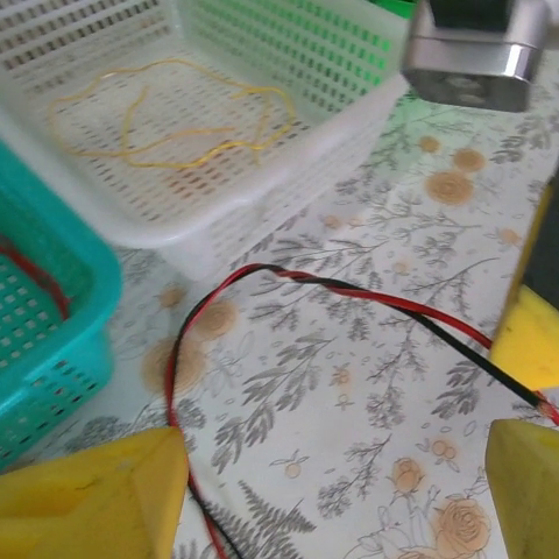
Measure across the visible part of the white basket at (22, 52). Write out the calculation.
Real size ~ 24.8 cm
Opposite edges: (4, 139), (376, 139)
Apparent size = 376 - 4 = 372 px
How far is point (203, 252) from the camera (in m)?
0.285
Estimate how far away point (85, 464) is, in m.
0.075
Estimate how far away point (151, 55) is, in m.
0.481
